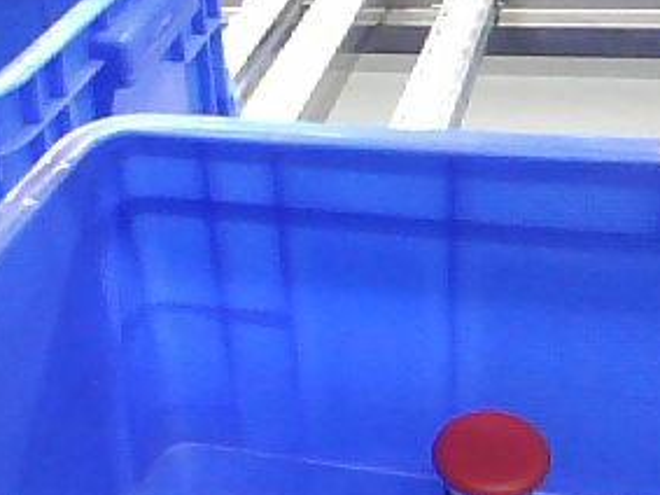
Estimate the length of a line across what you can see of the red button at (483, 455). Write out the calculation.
Physical size ≈ 3.7 cm
Edge pixels: (432, 455), (549, 455)
Size in the image = 549 - 432 = 117 px
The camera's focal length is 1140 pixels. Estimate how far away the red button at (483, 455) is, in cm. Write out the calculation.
Distance from the camera = focal length · physical size / size in the image = 1140 · 3.7 / 117 = 36.1 cm
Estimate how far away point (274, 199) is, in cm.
41.3
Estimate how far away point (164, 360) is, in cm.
47.5
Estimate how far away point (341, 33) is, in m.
0.831
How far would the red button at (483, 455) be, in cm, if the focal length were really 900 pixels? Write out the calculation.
Distance from the camera = focal length · physical size / size in the image = 900 · 3.7 / 117 = 28.5 cm
